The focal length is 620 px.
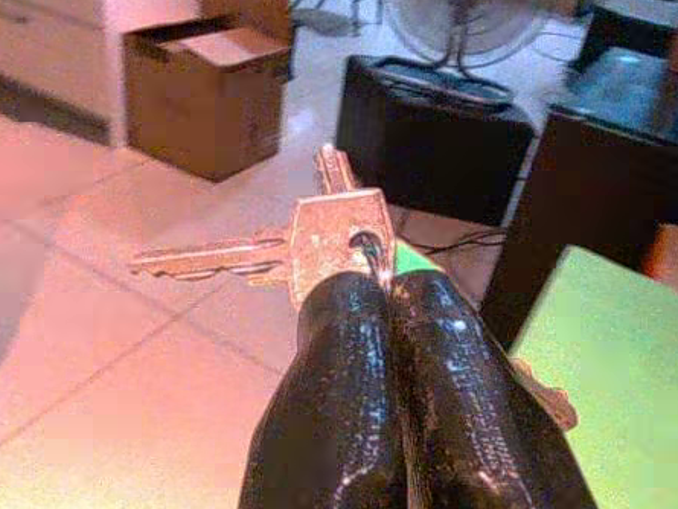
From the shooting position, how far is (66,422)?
910 millimetres

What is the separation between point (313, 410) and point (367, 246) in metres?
0.056

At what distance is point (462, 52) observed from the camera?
1.458 m

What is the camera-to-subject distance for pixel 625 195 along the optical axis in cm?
86.5

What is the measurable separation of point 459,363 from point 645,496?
364 mm

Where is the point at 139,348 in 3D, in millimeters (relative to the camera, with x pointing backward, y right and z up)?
(-1047, -340, -160)

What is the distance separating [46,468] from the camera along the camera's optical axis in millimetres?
851

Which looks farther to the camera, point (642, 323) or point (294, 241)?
point (642, 323)

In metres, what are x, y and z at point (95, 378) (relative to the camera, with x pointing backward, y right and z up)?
(-0.980, -0.390, -0.198)

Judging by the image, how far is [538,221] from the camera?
941 millimetres

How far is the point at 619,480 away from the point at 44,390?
0.856 m

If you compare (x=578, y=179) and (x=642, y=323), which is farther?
(x=578, y=179)

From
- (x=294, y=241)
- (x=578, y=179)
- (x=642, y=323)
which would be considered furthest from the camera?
(x=578, y=179)

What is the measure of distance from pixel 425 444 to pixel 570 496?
1.5 centimetres

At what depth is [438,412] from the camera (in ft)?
0.210

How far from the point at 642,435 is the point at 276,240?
363 millimetres

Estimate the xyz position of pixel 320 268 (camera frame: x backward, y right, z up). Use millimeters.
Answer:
(-112, -3, -3)

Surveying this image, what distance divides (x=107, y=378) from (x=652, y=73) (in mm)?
1038

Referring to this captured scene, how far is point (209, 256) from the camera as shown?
13.7cm

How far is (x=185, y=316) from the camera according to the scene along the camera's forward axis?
3.687ft

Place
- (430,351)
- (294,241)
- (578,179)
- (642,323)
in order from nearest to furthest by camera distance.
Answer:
1. (430,351)
2. (294,241)
3. (642,323)
4. (578,179)

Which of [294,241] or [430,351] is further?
[294,241]

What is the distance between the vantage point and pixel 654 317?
50.6 cm
